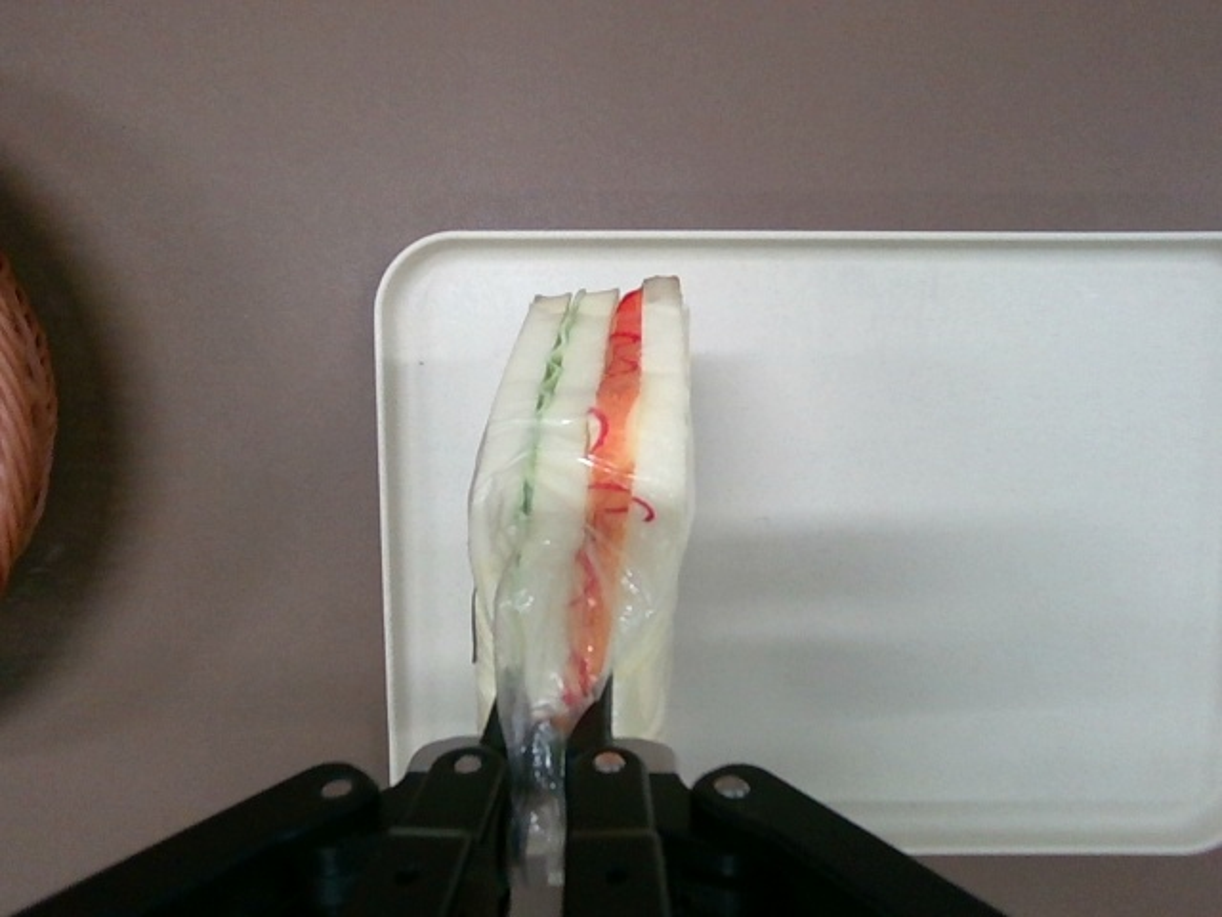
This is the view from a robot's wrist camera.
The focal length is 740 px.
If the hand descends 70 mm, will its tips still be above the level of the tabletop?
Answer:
Yes.
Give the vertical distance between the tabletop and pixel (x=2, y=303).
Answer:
55 mm.
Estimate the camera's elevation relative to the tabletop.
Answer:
315 mm.
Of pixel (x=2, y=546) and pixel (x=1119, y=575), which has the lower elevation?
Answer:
Pixel (x=1119, y=575).
